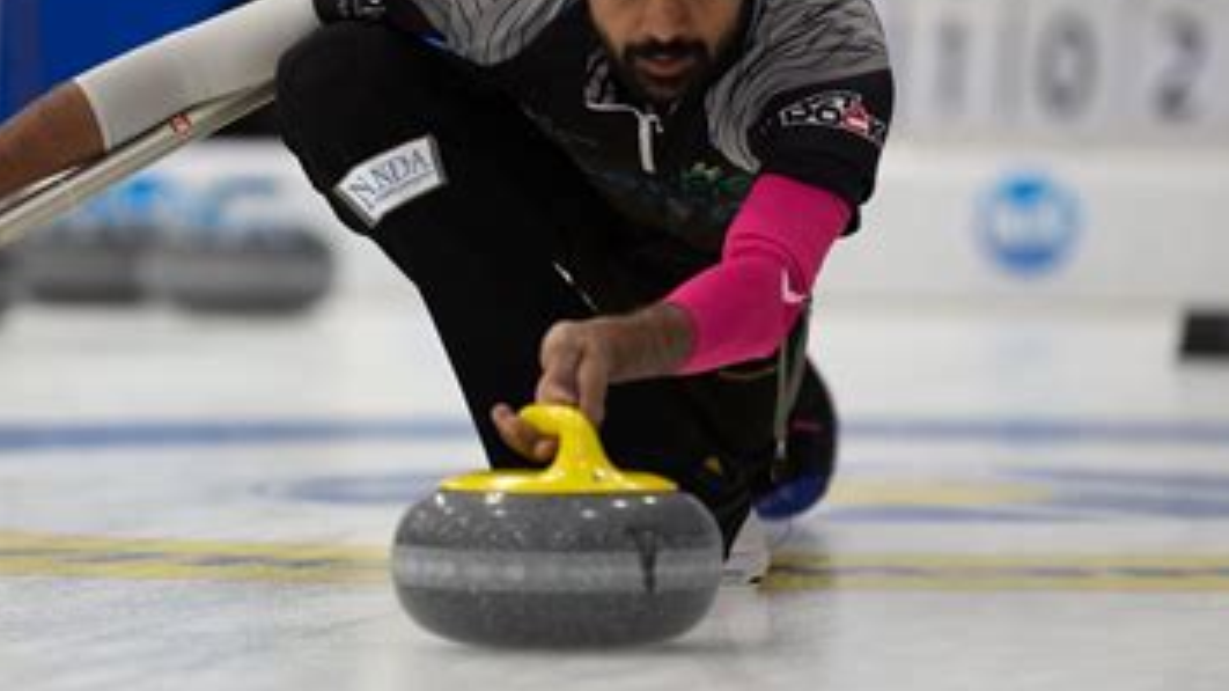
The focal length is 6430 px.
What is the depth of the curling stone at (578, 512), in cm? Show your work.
Opposite edges: (389, 548), (723, 547)
Real size: about 23.5 cm
Size in the image = sqrt((723 - 389)^2 + (548 - 547)^2) = 334 px
Distance = focal length * real size / size in the image = 6430 * 23.5 / 334 = 452.4 cm
